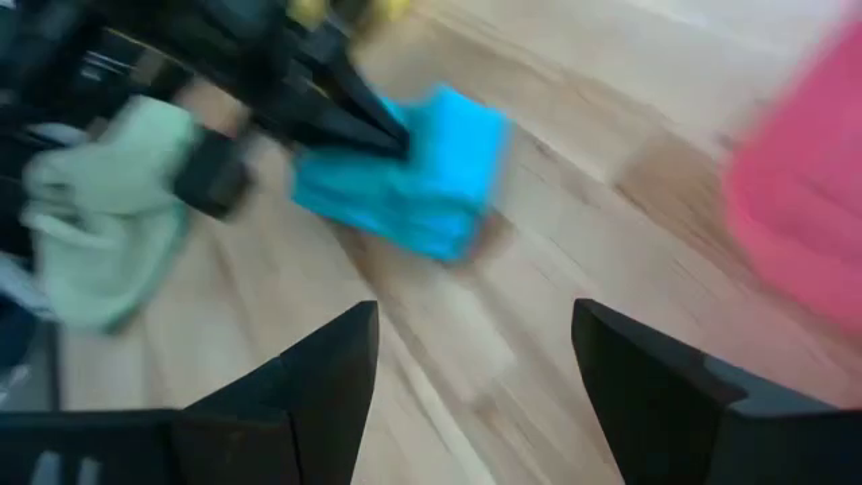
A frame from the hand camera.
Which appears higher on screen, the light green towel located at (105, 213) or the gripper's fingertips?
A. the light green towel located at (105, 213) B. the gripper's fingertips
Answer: A
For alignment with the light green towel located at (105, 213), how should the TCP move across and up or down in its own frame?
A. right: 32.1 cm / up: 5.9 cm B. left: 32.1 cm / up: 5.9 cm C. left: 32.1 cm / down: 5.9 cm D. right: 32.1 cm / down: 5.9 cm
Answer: C
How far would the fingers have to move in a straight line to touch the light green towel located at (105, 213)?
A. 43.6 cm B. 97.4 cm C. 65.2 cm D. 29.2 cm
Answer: A
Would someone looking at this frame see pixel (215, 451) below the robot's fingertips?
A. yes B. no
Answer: A
